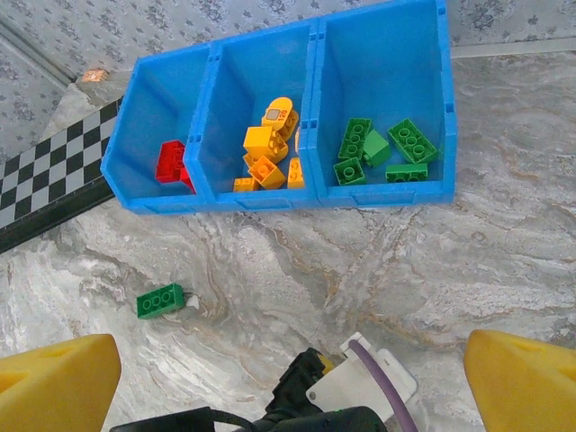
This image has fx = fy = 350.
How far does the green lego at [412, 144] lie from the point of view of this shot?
456mm
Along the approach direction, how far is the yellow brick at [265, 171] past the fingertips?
402mm
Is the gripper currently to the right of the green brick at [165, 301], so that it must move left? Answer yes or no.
Yes
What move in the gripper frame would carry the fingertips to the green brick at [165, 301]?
171mm left / 240mm down / 319mm forward
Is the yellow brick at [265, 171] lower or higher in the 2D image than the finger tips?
Higher
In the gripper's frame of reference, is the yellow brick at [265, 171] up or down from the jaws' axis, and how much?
81mm down
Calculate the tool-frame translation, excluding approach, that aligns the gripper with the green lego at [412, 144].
161mm right / 38mm down
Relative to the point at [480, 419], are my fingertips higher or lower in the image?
Higher
